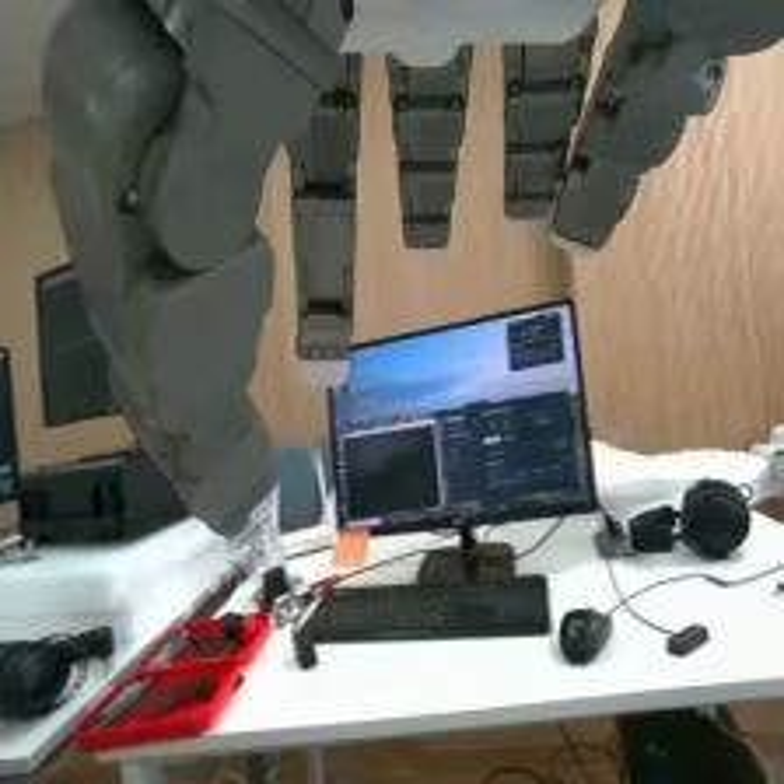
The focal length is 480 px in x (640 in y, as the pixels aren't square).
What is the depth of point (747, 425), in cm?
234.2
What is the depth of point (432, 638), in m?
0.809
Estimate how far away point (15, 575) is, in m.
1.021
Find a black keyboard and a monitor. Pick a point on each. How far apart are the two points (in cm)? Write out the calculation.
Black keyboard: pixel (519, 607), depth ≈ 81.6 cm
Monitor: pixel (467, 425), depth ≈ 102.1 cm
Offset in the image plane ≈ 23.1 cm
Depth offset = 102.1 - 81.6 = 20.5 cm
Straight-line distance = √(offset in the image plane² + depth offset²) = √(23.1² + 20.5²) = 30.9 cm
